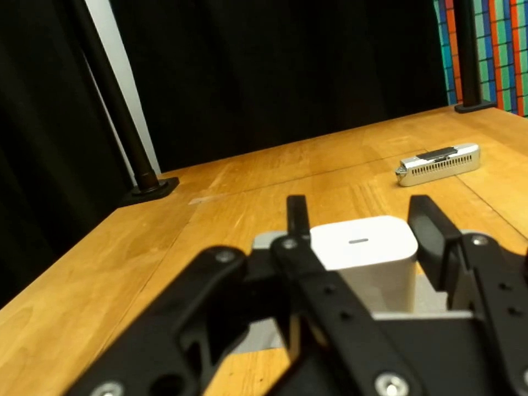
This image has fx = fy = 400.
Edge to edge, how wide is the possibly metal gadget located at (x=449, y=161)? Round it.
Just about 3 centimetres.

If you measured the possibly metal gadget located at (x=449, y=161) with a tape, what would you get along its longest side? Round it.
around 9 centimetres

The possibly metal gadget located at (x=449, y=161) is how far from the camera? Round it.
Estimated at 43 centimetres.

